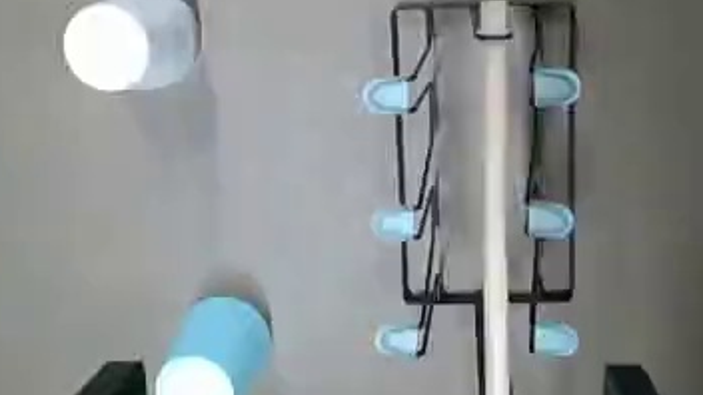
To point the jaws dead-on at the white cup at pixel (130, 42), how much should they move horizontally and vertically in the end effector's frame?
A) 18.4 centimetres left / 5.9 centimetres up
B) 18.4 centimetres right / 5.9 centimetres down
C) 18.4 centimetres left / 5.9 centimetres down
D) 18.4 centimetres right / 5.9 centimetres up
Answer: A
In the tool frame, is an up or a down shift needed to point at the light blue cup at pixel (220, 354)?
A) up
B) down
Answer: B
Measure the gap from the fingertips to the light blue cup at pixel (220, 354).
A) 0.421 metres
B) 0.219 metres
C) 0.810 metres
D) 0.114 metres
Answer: A
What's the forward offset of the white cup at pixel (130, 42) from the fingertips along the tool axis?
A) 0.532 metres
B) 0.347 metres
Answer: B
